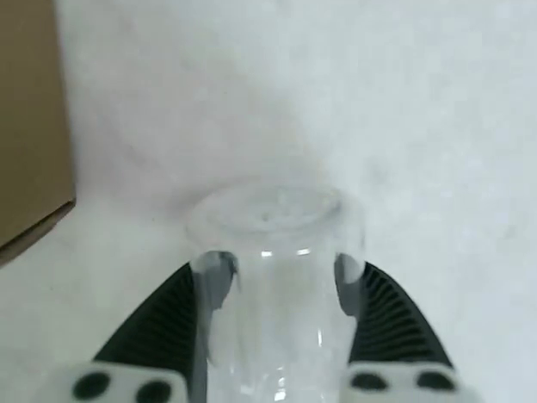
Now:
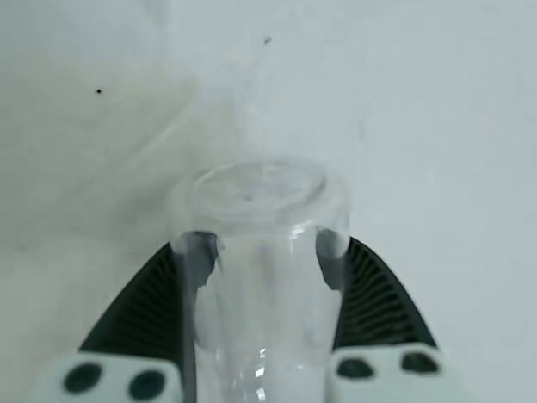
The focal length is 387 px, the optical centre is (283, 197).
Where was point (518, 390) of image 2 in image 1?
out of view
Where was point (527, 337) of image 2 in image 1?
out of view
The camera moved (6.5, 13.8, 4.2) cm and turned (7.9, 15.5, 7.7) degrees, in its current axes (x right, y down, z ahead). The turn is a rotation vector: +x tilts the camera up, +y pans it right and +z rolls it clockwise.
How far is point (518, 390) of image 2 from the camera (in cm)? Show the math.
Match in image 1: out of view, so can't triangulate
Depth by eye ~ 21.5 cm
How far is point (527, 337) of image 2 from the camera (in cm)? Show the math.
Match in image 1: out of view, so can't triangulate
Depth by eye ~ 21.2 cm
